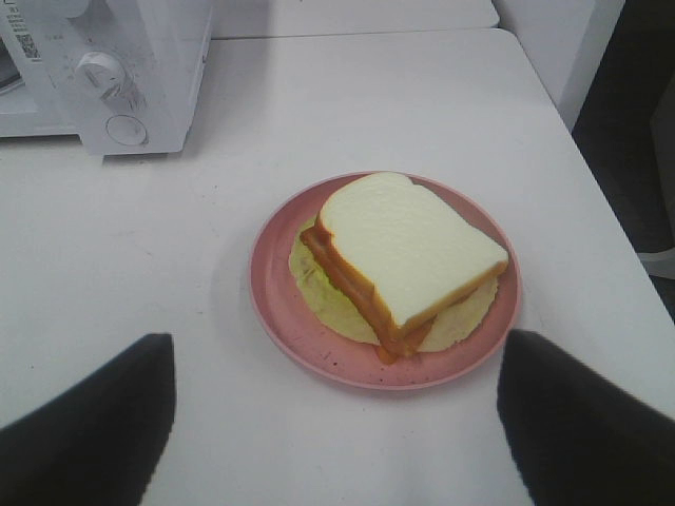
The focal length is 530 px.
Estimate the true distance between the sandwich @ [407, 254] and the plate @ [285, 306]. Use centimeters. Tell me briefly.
The Euclidean distance from the sandwich @ [407, 254] to the plate @ [285, 306] measures 10.5 cm.
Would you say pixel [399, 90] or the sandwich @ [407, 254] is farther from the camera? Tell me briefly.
Seen from the camera, of pixel [399, 90] and the sandwich @ [407, 254] the further one is pixel [399, 90].
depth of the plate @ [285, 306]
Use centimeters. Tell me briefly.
Relative to the camera, the plate @ [285, 306] sits at a depth of 41.2 cm.
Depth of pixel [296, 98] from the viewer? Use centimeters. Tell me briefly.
The depth of pixel [296, 98] is 60.9 cm.
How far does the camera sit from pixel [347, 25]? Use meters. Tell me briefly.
The estimated depth of pixel [347, 25] from the camera is 0.717 m.
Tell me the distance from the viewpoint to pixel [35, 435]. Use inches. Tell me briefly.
Pixel [35, 435] has a depth from the camera of 3.0 in.
